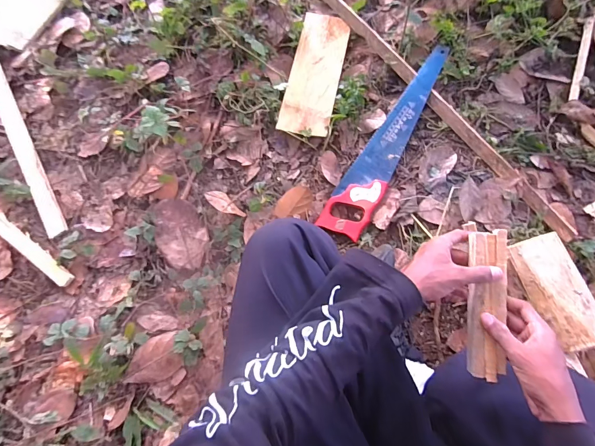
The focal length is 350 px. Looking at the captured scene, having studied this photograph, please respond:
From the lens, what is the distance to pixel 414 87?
0.691 m

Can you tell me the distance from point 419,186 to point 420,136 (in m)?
0.113

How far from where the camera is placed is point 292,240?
453mm

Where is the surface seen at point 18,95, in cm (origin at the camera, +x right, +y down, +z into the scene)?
(-63.0, -29.6, 84.3)

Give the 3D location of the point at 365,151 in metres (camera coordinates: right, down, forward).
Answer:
(0.144, -0.152, 0.710)

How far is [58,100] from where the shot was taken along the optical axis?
85.9cm

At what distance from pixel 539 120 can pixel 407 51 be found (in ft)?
1.031

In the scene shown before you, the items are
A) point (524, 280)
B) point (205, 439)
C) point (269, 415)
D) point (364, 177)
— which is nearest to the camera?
point (205, 439)

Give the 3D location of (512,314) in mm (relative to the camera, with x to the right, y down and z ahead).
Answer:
(287, 121, 454)

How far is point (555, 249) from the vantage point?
562mm

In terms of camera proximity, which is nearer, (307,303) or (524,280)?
(307,303)

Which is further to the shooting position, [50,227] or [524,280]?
[50,227]

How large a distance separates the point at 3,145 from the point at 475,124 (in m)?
1.021

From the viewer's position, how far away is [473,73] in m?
0.687

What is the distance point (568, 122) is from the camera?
0.653m

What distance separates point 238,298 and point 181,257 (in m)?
0.277

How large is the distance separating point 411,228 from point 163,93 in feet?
1.993

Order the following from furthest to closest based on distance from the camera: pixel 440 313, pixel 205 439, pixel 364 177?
pixel 364 177
pixel 440 313
pixel 205 439

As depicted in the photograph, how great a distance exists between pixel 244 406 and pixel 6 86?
0.921 meters

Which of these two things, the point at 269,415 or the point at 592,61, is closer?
the point at 269,415

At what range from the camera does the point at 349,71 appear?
0.735 m

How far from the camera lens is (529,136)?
0.643 m

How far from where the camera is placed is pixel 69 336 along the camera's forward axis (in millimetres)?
667
